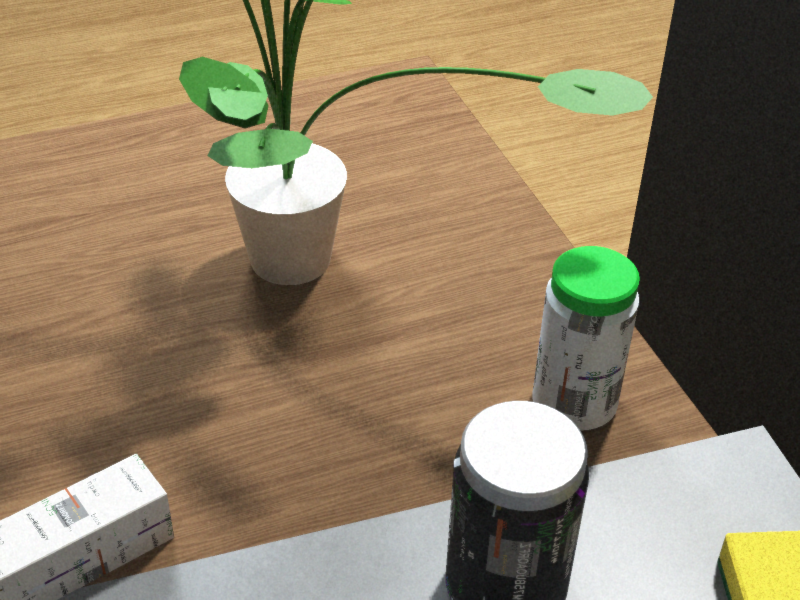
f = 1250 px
Please identify which of the point at 551,212 and the point at 533,461 is nearest the camera. Tell me briefly.
That's the point at 533,461.
Guess how far the jar at 586,334 is from the lens. No need to be exact. Tell me briefly.
Close to 0.80 metres.
What's the straight distance from the jar at 586,334 over to the point at 788,494? No need to be exact. Tell me briefly.
~0.18 metres
